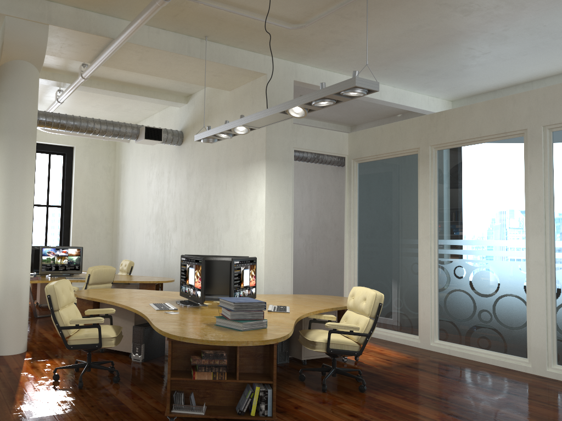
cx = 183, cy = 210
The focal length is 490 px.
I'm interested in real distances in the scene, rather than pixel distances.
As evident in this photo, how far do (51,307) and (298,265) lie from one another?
10007 mm

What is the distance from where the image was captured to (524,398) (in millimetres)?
4796

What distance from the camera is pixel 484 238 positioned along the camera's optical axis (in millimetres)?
6407

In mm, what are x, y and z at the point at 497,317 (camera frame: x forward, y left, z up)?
(6216, -4007, -1363)

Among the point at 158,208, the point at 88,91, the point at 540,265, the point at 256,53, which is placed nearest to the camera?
the point at 540,265

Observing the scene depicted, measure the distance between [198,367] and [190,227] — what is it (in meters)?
5.90

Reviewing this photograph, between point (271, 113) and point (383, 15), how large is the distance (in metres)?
2.33

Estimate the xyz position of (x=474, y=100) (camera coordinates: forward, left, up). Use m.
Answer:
(9.50, -5.67, 2.15)

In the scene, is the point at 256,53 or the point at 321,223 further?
the point at 321,223

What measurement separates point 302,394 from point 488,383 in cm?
225

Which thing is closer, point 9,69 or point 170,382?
point 170,382

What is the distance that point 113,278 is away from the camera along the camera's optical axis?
26.8 feet

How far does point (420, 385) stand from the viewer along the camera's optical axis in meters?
5.15

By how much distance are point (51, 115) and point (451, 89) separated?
7.47 meters

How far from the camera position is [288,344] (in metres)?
6.00

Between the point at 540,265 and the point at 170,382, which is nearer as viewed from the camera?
the point at 170,382

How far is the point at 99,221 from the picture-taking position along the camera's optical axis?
1348 cm

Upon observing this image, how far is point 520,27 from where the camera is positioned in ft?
21.3

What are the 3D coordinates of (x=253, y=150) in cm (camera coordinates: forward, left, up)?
(791, -114, 98)

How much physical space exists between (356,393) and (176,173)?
6392mm

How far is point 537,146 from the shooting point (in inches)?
230

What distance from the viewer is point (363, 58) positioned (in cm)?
776

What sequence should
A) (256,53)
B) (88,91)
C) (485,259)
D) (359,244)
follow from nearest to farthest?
1. (485,259)
2. (256,53)
3. (359,244)
4. (88,91)
